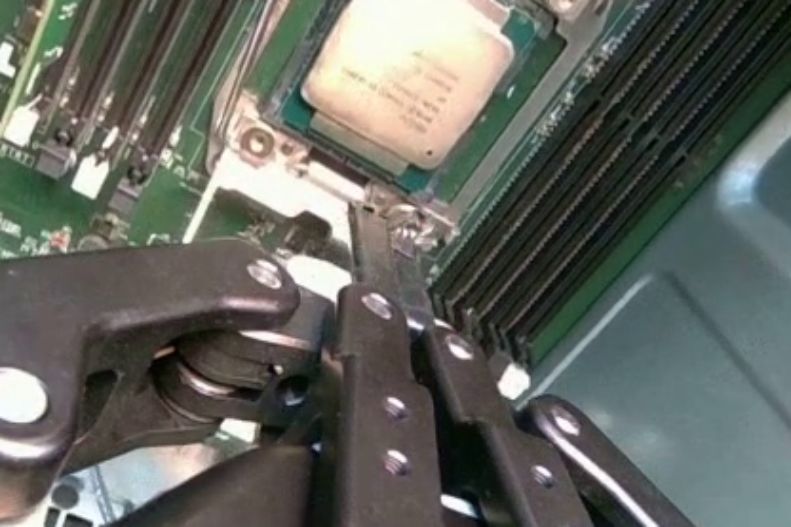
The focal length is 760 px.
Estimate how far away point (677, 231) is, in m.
0.213
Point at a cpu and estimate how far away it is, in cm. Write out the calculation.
Pixel: (423, 52)
Edge pixels: (339, 17), (486, 105)
Span in the image = sqrt((486 - 339)^2 + (105 - 17)^2) = 171 px
Real span: about 4.3 cm
Distance from the camera = focal length * real span / span in the image = 760 * 4.3 / 171 = 19.1 cm
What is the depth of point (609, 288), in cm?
22.8
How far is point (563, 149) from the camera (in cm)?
20.1
